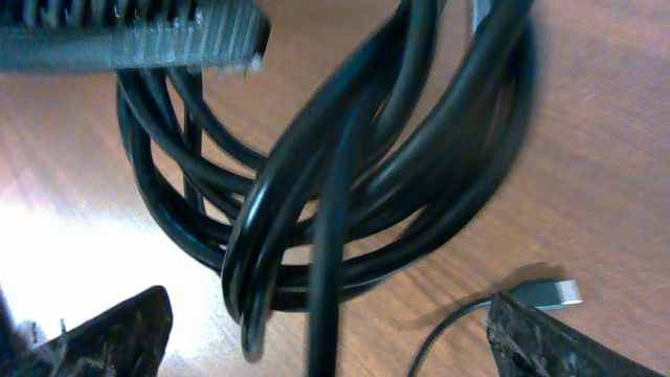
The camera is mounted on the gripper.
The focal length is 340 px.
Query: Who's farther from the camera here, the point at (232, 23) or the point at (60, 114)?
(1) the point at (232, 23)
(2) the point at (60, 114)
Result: (2) the point at (60, 114)
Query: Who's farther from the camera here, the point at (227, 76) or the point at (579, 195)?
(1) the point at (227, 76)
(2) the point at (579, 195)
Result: (1) the point at (227, 76)
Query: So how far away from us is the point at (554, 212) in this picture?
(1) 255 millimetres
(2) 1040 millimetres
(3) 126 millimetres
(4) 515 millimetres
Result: (1) 255 millimetres
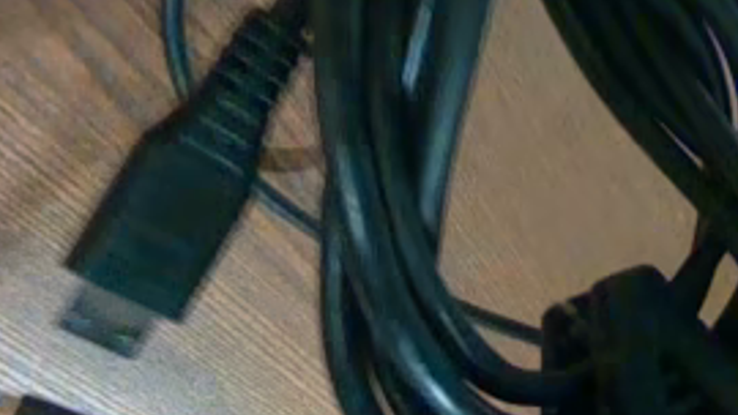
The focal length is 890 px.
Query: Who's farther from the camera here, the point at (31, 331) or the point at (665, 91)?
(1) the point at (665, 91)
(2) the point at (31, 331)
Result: (2) the point at (31, 331)
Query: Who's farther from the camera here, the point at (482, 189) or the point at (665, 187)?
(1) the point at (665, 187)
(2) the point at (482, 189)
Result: (1) the point at (665, 187)
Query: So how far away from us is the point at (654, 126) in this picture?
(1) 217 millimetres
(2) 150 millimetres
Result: (2) 150 millimetres
